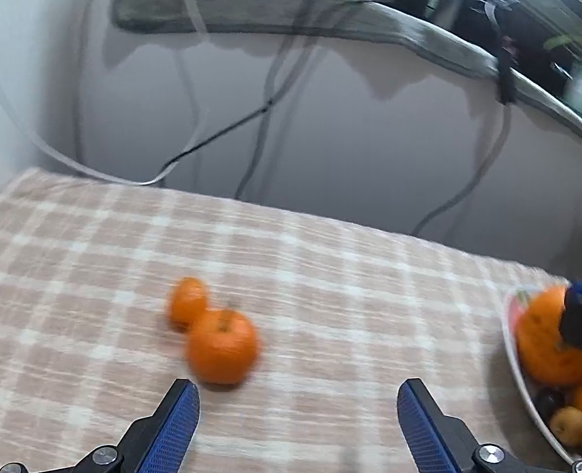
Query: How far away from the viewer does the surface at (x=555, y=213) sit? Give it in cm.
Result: Roughly 47.3 centimeters.
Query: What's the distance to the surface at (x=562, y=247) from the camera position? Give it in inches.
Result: Roughly 20.4 inches.
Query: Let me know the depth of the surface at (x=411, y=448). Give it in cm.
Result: Roughly 9.1 centimeters.
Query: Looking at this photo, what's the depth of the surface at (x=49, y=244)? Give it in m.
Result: Roughly 0.204 meters.
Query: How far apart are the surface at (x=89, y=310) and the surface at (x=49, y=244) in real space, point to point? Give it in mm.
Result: Roughly 71 millimeters.
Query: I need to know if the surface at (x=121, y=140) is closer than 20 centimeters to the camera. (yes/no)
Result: No.
